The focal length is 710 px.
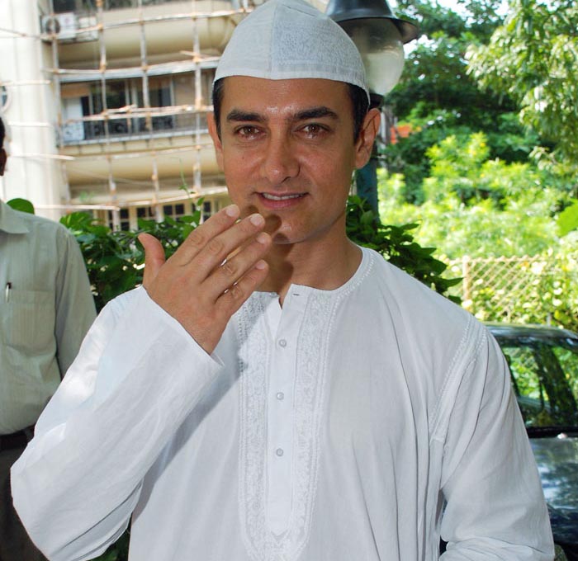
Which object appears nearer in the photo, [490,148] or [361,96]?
[361,96]

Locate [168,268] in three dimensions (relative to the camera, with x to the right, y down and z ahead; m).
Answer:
(-0.21, -0.02, 1.24)

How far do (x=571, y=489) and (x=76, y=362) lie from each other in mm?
2980

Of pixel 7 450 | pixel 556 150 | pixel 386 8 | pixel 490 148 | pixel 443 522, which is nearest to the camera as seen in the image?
pixel 443 522

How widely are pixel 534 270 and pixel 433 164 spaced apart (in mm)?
8377

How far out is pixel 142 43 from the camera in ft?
61.2

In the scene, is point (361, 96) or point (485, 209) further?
point (485, 209)

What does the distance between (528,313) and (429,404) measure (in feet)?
28.3

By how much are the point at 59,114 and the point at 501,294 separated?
1424 centimetres

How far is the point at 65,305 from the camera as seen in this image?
2.86 meters

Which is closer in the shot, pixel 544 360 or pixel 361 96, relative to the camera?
pixel 361 96

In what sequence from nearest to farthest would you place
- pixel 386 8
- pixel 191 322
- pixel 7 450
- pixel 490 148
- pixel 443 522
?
pixel 191 322 → pixel 443 522 → pixel 7 450 → pixel 386 8 → pixel 490 148

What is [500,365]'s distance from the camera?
62.5 inches

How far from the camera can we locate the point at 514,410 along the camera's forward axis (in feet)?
5.21

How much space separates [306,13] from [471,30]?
722 inches

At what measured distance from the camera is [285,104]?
61.6 inches

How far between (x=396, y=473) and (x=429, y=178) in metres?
15.8

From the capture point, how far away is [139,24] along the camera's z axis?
18969 mm

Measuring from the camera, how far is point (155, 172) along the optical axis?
61.5 feet

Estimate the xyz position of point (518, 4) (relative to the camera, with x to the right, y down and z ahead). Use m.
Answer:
(2.72, -3.26, 8.39)

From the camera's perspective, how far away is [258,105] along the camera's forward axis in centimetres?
158

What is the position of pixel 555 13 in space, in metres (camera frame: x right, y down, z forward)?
(3.05, -3.06, 8.14)

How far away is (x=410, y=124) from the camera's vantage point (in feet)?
61.9
